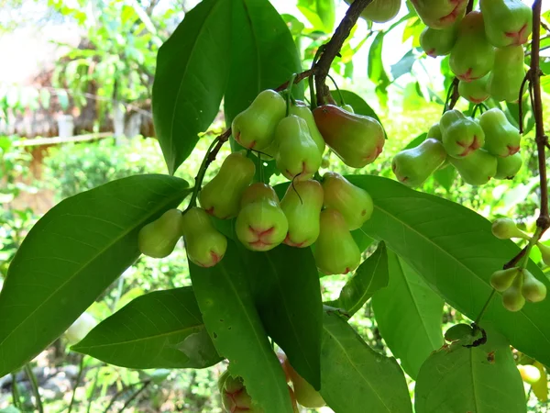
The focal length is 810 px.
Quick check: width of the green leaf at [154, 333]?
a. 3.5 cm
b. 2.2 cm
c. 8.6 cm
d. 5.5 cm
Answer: d
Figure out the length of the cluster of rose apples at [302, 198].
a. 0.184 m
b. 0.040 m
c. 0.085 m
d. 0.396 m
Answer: a
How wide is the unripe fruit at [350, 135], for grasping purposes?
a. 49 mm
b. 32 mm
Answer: b
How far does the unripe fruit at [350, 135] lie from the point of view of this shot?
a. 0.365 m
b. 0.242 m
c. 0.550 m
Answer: c
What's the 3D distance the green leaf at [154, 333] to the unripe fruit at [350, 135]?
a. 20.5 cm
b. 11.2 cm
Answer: a
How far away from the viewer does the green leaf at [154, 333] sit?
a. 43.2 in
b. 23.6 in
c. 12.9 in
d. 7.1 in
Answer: b
